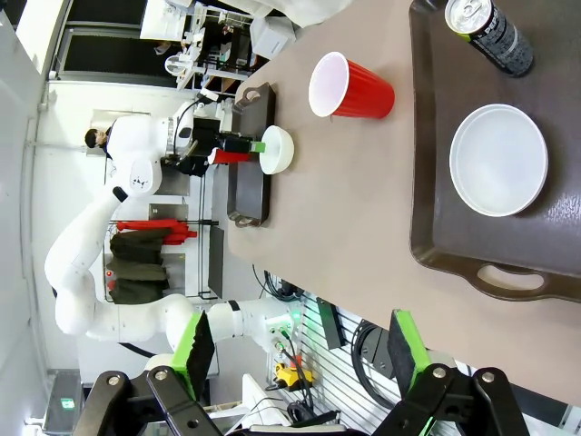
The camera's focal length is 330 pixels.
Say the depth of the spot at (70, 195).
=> 3.47 m
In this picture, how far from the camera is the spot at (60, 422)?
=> 2.69 m
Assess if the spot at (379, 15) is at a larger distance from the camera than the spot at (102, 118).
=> no
